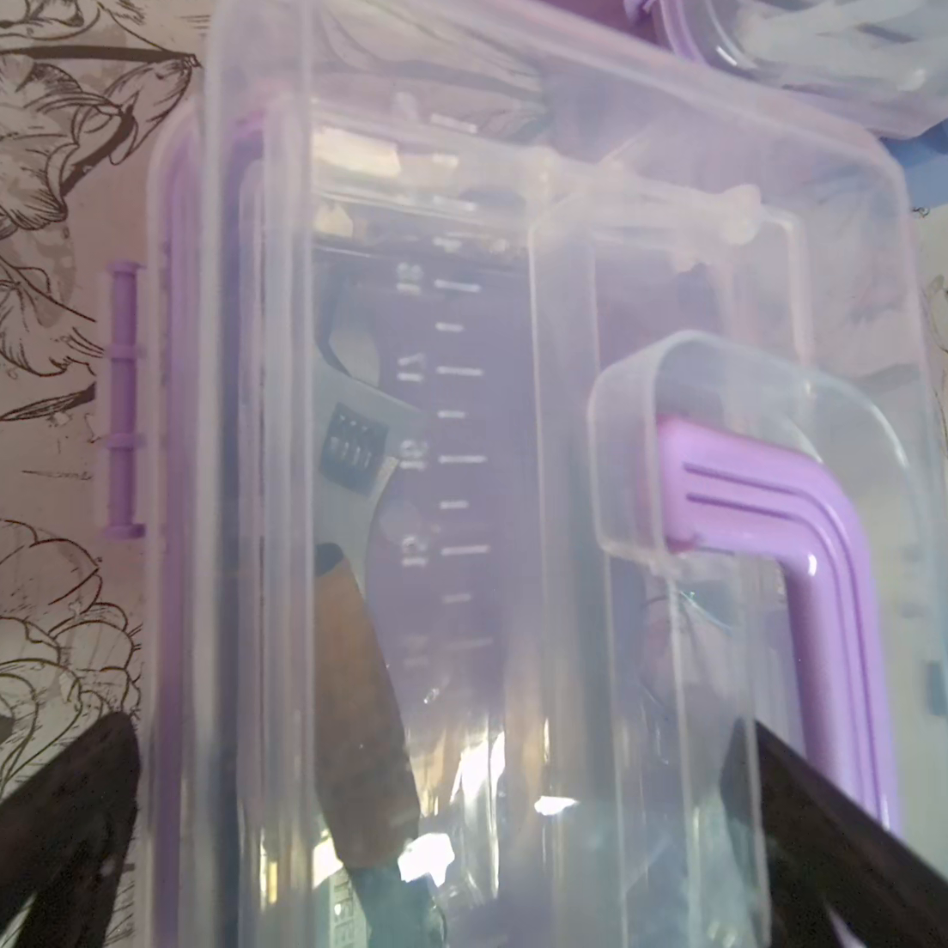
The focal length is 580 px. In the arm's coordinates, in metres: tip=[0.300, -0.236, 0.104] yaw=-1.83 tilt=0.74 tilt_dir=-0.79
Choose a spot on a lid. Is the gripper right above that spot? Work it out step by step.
Lid: pixel (862, 12)
Going straight down, the gripper lands at: (303, 639)
Gap right in the picture ≈ 0.144 m
Gap up in the picture ≈ 0.179 m
Picture right, in the arm's axes = (cos(yaw), sin(yaw)) = (cos(-1.83), sin(-1.83)) = (-0.256, -0.967)
Picture up, in the arm's axes = (-sin(yaw), cos(yaw)) = (0.967, -0.256)
Move = gap right × picture right + gap up × picture up = 0.144 × (-0.256, -0.967) + 0.179 × (0.967, -0.256) = (0.136, -0.185) m
Goal = tip + move = (0.300, -0.236) + (0.136, -0.185) = (0.436, -0.421) m
Distance to move = √(0.136² + (-0.185)²) = 0.230 m
Lined up (within 0.02 m)? 0.230 ≥ 0.02, so no
